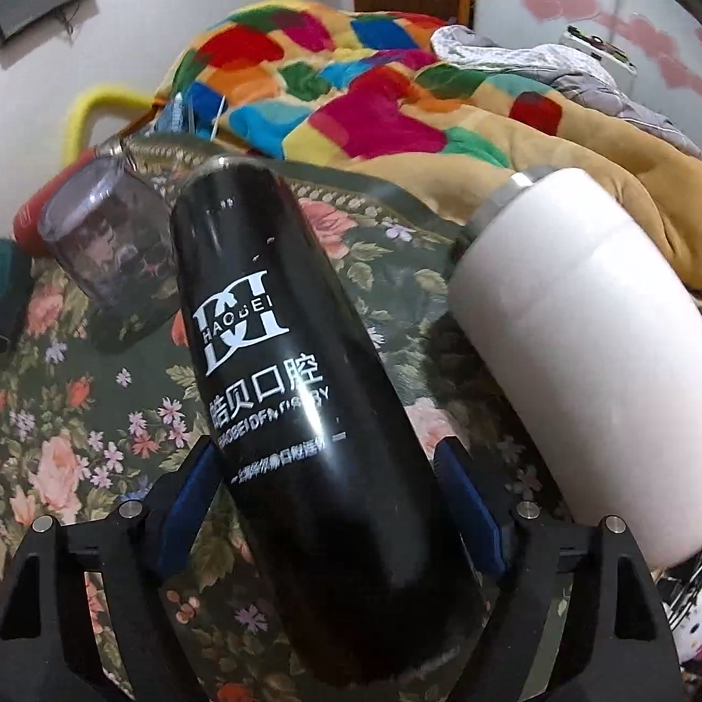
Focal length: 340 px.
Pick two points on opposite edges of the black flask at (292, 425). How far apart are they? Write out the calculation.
Actual size ≈ 5.2 cm
Edges: (222, 454), (391, 385)
Size in pixels = sqrt((391 - 222)^2 + (454 - 385)^2) = 183 px
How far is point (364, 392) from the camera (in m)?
0.088
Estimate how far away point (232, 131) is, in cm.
38.5
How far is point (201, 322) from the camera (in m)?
0.099
